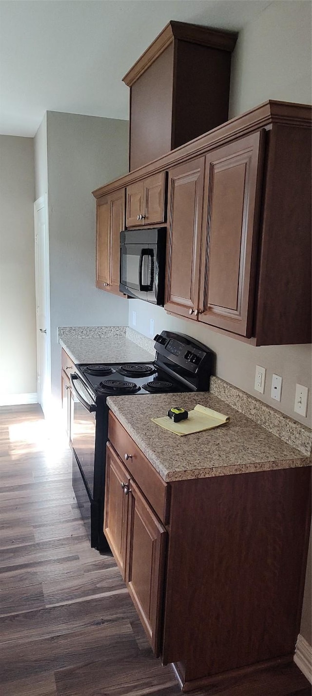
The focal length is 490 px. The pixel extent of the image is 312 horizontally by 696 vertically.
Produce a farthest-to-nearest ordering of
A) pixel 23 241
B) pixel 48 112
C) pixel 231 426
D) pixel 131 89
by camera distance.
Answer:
pixel 23 241
pixel 48 112
pixel 131 89
pixel 231 426

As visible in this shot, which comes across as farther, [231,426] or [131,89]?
[131,89]

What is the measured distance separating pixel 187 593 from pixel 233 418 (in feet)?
2.36

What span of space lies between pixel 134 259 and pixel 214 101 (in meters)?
0.89

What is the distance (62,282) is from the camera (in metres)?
4.07

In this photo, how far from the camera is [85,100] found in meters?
3.51

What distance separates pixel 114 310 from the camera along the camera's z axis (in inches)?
167

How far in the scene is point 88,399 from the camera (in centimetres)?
256

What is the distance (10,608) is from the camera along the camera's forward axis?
224 cm

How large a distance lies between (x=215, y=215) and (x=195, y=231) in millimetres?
195

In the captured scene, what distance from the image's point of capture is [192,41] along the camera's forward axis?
2314 millimetres

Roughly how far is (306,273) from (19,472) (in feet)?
8.85

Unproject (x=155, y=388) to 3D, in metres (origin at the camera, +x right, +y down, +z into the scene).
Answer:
(0.00, 0.21, 2.56)

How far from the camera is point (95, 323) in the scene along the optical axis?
166 inches

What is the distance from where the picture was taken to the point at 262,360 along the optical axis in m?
2.09

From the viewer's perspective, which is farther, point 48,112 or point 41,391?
point 41,391

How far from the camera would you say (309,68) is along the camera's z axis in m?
1.74

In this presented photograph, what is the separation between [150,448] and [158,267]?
3.35ft

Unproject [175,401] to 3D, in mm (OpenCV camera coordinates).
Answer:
(91, 255, 2332)

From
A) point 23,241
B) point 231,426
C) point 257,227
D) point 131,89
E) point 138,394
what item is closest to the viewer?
point 257,227

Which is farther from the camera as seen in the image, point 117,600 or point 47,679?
point 117,600

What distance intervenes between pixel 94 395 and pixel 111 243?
4.46 ft

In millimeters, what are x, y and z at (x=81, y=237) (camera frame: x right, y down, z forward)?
(-620, -917, 4066)
